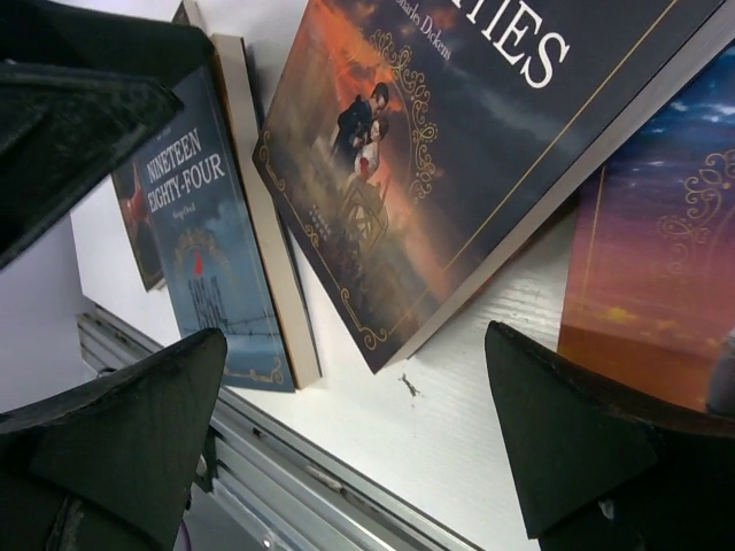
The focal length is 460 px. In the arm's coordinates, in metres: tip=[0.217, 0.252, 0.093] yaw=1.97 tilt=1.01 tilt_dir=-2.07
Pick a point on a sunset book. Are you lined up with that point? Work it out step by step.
Sunset book: at (649, 303)
Where the gripper would land if it went straight down: (417, 318)
Offset right in the picture ≈ 0.075 m
Offset up in the picture ≈ 0.015 m
Picture right, in the arm's axes = (cos(yaw), sin(yaw)) = (cos(1.97), sin(1.97)) = (-0.389, 0.921)
Picture up, in the arm's axes = (-sin(yaw), cos(yaw)) = (-0.921, -0.389)
Move = offset right · picture right + offset up · picture up = 0.075 · (-0.389, 0.921) + 0.015 · (-0.921, -0.389) = (-0.043, 0.063) m
Goal = tip + move = (0.217, 0.252) + (-0.043, 0.063) = (0.174, 0.315) m
Length of the move = √((-0.043)² + 0.063²) = 0.076 m
Lined up (within 0.02 m)? 0.076 ≥ 0.02, so no
